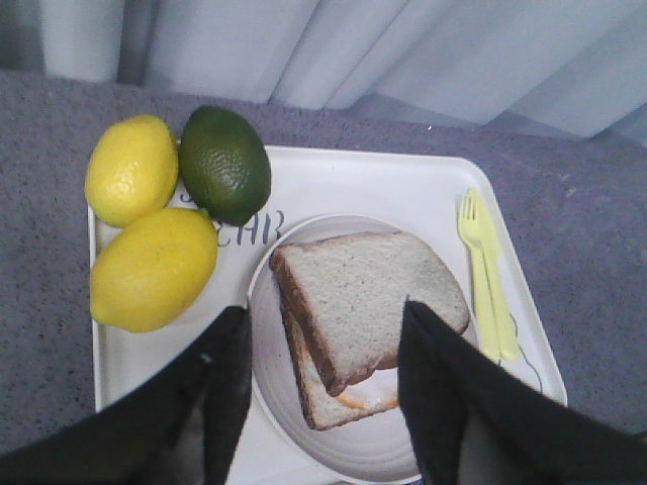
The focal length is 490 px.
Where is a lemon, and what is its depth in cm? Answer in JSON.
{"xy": [154, 270], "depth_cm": 28.1}
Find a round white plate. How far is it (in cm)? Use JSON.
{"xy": [367, 450], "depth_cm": 35.1}
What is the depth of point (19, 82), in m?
0.356
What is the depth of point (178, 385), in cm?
7.9
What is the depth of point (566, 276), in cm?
52.0
